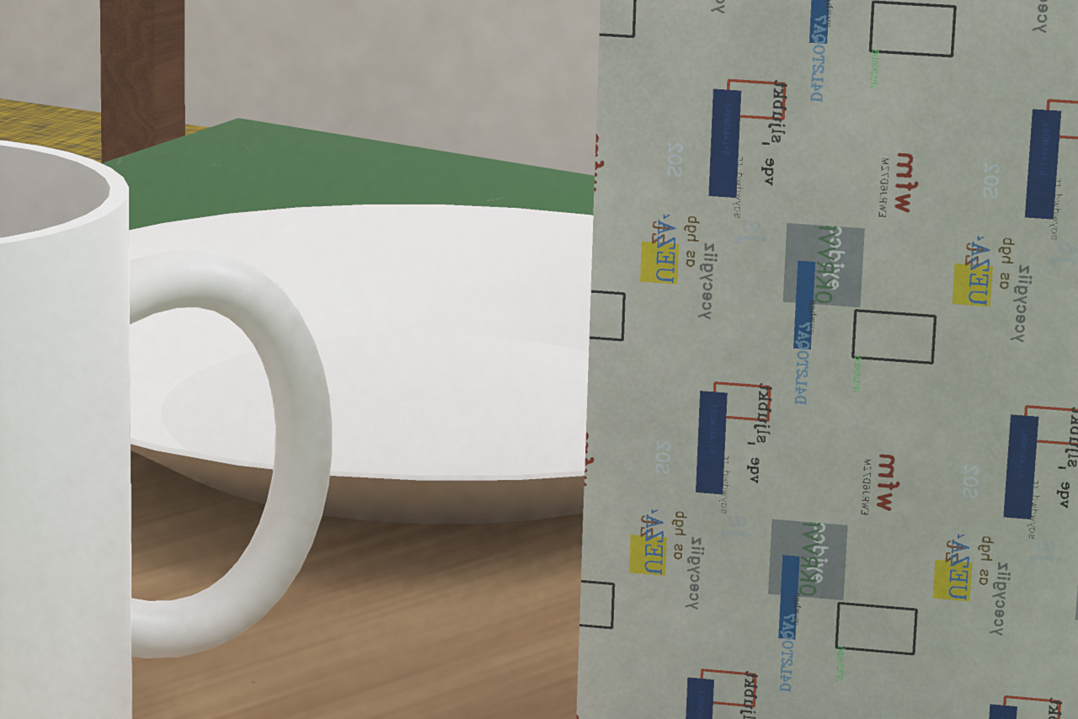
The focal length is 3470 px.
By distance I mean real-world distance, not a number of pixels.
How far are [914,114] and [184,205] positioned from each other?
0.462m

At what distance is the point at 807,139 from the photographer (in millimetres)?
558

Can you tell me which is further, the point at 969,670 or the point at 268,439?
the point at 268,439

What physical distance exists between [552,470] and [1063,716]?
20.2 cm

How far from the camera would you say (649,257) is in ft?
1.863

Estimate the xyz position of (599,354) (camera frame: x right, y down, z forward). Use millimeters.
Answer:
(10, -1, 574)

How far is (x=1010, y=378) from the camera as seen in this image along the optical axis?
1.850ft

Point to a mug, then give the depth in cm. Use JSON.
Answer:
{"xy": [86, 440], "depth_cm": 56.1}

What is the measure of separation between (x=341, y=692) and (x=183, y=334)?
205 millimetres

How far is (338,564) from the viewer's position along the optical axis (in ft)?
2.331

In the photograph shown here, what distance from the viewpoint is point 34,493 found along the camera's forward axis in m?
0.554

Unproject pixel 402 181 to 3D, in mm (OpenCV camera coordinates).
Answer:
(-40, -52, 1021)

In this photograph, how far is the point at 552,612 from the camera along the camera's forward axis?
0.688 meters

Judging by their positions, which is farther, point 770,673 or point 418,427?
point 418,427

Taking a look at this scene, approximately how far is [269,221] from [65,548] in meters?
0.323

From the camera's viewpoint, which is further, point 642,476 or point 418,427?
point 418,427

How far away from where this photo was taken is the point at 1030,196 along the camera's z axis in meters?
0.555

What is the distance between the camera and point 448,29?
4.304 metres
